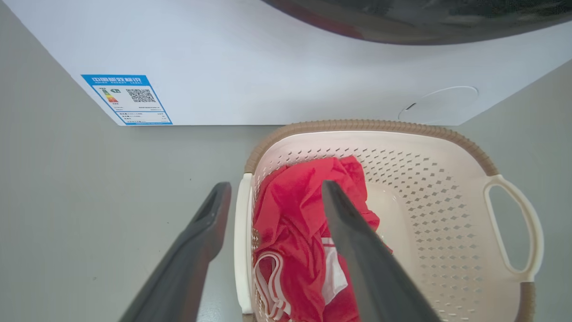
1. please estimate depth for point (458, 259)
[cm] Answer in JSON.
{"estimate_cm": 29.3}
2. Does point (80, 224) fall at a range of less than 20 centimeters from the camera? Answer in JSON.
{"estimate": false}
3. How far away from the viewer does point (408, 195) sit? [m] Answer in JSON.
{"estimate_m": 0.363}
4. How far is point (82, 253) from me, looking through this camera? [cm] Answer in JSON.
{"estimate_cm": 29.9}
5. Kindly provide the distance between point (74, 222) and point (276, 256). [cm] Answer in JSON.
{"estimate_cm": 30.3}
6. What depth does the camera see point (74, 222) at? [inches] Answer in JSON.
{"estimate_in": 12.3}
